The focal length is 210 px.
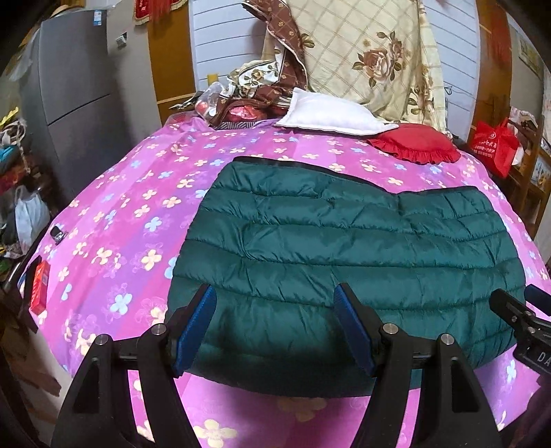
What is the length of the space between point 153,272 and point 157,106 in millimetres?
1443

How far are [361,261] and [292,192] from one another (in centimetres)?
10.8

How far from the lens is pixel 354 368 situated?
4.74 inches

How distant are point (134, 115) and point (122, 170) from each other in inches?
46.16

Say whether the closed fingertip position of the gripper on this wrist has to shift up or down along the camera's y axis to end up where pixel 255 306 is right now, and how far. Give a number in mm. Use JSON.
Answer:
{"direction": "down", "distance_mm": 22}

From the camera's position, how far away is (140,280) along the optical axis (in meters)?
0.266

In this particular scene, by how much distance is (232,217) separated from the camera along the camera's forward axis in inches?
8.64

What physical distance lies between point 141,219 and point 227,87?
0.800 metres

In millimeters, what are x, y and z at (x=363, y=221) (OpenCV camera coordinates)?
(86, -10, 196)

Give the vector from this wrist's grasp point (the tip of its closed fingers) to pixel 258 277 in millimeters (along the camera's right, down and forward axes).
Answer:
(-14, 3, 41)

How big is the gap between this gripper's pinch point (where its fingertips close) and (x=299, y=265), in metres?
0.052

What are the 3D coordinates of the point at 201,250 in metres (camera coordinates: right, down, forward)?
(-0.069, 0.018, 0.188)

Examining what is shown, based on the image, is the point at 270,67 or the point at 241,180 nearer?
the point at 241,180

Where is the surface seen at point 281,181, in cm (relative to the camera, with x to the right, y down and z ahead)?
(0.6, -5.7, 23.9)

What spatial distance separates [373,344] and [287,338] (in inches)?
3.27

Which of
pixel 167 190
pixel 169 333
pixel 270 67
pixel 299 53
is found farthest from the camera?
pixel 270 67

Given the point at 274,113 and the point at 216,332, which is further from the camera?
the point at 274,113

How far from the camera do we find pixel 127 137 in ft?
4.235

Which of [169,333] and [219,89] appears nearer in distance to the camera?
[169,333]

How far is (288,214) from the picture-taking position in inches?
8.43

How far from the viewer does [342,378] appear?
0.396ft

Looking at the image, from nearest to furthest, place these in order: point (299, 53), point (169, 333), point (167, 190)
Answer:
point (169, 333) → point (167, 190) → point (299, 53)

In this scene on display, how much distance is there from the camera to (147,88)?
1.058 metres

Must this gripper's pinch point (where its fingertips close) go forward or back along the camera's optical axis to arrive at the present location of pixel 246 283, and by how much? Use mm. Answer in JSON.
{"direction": "forward", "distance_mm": 37}

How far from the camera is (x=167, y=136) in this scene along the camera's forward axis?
69.4 cm

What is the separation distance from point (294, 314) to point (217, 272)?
0.241 feet

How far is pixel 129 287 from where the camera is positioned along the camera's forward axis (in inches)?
10.00
